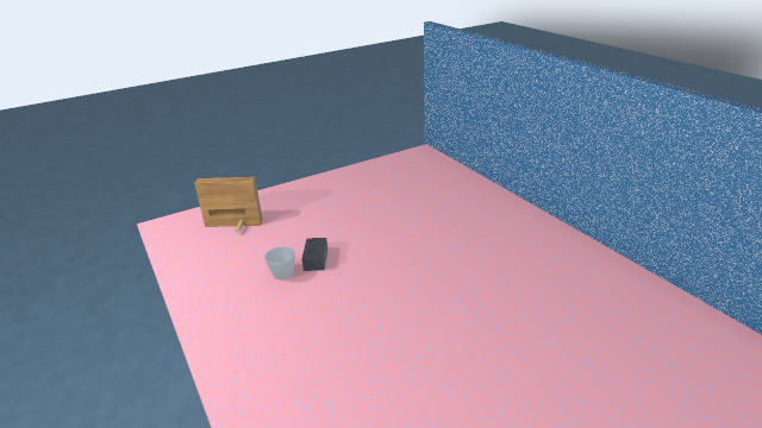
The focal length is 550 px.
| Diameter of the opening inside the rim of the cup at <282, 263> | 6 centimetres |
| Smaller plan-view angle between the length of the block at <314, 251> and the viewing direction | 2° |
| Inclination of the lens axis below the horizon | 30° |
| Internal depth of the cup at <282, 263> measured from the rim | 4 centimetres |
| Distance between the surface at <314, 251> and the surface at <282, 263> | 9 centimetres |
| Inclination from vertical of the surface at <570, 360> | 90° |
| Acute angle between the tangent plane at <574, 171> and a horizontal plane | 90° |
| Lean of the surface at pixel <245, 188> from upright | 1° |
